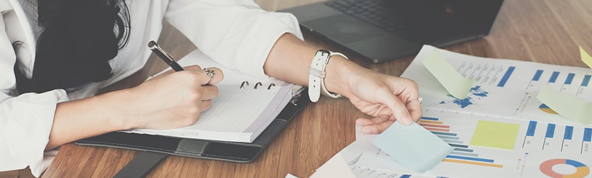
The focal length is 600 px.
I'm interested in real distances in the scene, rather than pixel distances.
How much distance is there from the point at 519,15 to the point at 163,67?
86cm

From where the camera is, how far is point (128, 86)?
1.16 meters

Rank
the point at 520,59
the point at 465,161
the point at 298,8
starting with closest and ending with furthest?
the point at 465,161
the point at 520,59
the point at 298,8

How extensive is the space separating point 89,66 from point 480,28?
2.70 ft

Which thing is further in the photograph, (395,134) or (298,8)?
(298,8)

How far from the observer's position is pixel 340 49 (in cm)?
127

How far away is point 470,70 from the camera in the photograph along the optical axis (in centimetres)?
114

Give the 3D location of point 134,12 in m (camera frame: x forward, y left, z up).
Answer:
(1.16, 0.31, 0.15)

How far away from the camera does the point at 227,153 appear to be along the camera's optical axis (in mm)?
875

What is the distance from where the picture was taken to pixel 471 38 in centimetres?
132

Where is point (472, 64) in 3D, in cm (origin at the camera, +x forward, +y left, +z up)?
(117, -34, 5)

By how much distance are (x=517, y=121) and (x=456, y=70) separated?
0.18 m

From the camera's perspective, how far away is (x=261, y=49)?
114 centimetres

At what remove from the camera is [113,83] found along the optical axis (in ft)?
3.86

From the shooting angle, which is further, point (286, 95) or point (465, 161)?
point (286, 95)

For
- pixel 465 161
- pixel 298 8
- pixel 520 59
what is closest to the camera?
pixel 465 161

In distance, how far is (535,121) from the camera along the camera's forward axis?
0.94 m

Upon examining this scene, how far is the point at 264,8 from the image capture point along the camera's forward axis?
1.60 metres

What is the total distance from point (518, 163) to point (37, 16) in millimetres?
792

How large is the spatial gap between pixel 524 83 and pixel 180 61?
0.66 metres

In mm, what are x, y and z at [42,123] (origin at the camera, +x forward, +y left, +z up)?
(915, 386, -53)

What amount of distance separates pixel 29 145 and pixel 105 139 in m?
0.11

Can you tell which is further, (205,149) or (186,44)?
(186,44)
